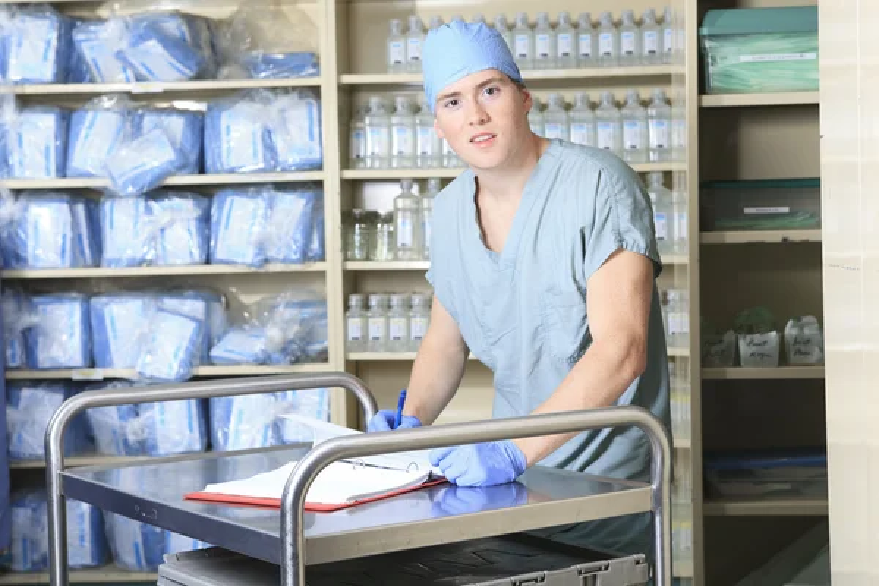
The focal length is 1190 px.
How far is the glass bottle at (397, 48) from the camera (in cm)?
385.5
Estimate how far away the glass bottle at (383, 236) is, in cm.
390.8
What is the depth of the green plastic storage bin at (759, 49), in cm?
359.2
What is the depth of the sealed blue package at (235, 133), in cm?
384.6
